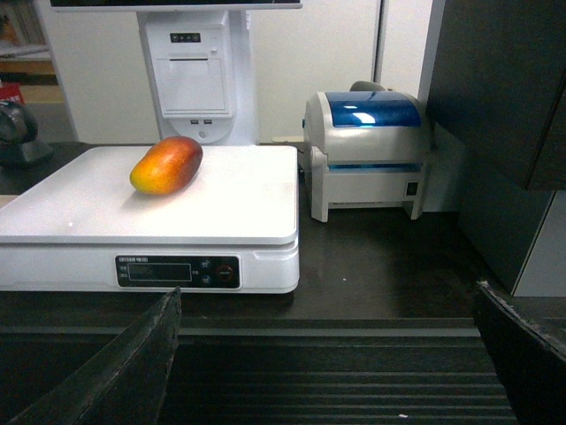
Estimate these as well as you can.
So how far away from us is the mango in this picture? approx. 42.0 centimetres
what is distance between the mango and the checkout approx. 31.5 centimetres
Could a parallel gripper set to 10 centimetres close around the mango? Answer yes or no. yes
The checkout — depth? approx. 42.0 centimetres
